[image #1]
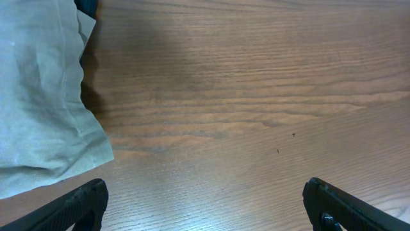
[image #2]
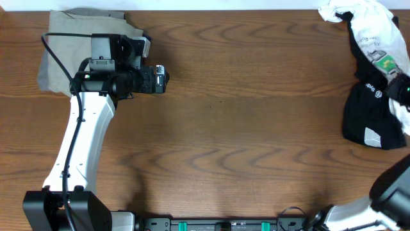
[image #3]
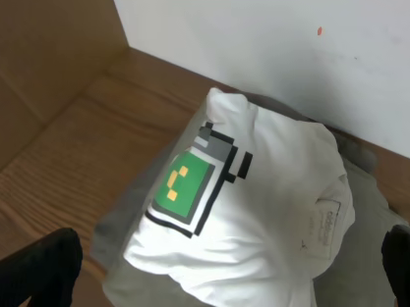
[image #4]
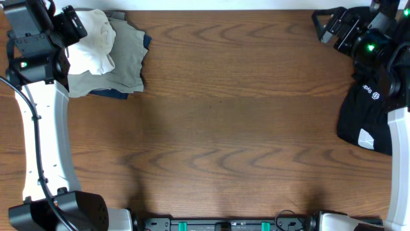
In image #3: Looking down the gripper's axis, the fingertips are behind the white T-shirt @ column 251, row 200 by 180 mm.
